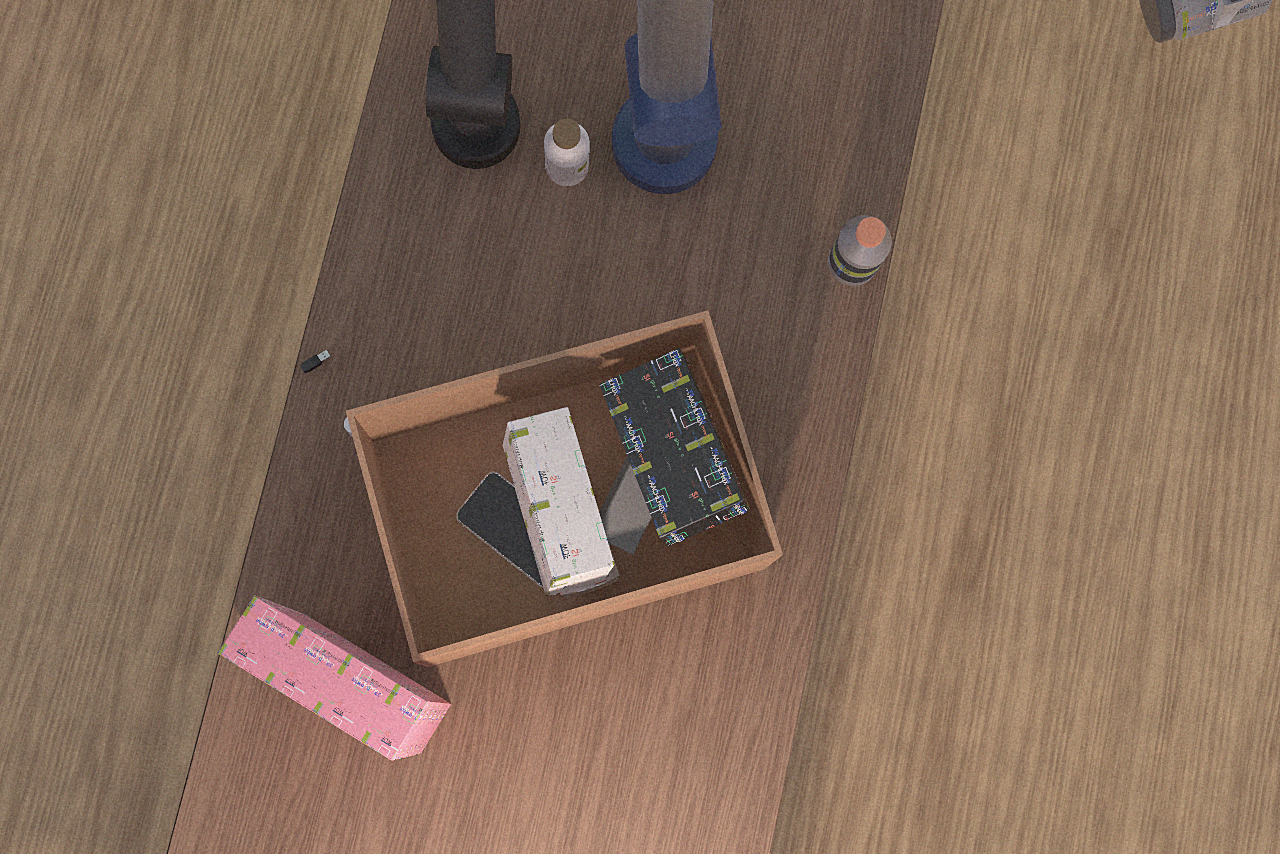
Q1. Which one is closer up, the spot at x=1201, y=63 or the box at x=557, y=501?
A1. box at x=557, y=501

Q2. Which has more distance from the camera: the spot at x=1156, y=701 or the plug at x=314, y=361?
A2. spot at x=1156, y=701

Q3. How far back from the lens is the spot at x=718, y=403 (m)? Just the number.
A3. 1.80

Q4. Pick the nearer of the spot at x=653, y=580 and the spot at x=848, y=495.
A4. spot at x=653, y=580

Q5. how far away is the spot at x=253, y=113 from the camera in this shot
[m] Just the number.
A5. 2.80

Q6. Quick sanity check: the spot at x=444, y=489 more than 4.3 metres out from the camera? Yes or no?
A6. no

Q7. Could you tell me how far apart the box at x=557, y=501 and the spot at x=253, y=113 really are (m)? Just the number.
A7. 1.40

